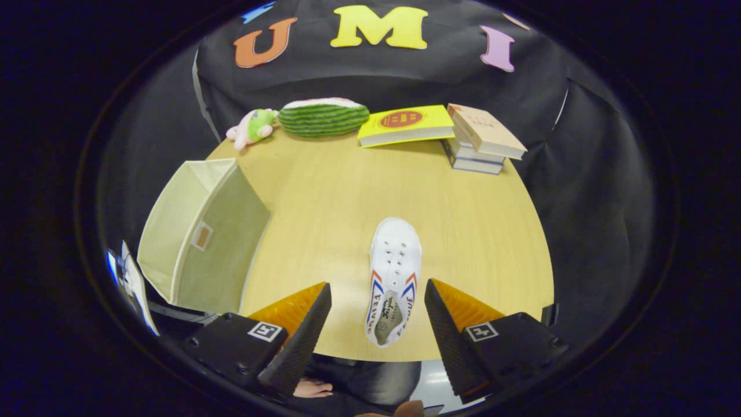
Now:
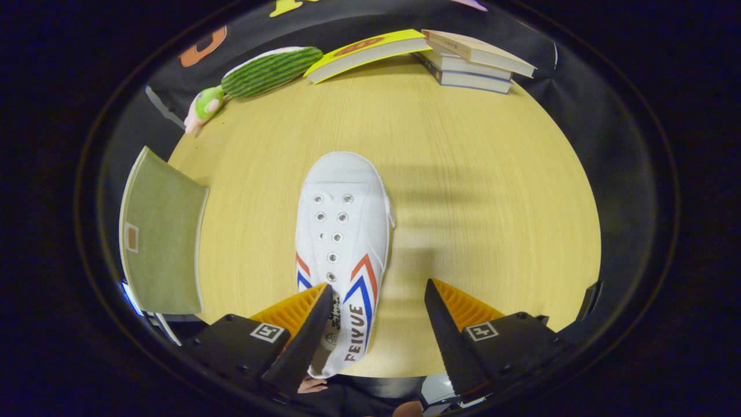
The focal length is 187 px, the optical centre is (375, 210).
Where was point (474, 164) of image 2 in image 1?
[465, 229]
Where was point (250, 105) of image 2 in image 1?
[303, 146]
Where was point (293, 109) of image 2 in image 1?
[347, 166]
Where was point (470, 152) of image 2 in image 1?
[463, 221]
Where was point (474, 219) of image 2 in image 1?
[461, 261]
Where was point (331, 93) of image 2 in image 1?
[377, 160]
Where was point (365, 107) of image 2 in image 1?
[403, 181]
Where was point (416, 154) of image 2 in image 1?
[432, 221]
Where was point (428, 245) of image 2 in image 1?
[434, 273]
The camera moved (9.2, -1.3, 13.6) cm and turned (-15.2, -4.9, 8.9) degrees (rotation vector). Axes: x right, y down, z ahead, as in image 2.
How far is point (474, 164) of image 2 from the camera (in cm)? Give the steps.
Match in image 1: (465, 229)
Lens distortion: too large to triangulate
Depth by eye ≈ 19.7 cm
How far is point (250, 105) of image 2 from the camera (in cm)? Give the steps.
Match in image 1: (303, 146)
Lens distortion: too large to triangulate
Depth by eye ≈ 31.8 cm
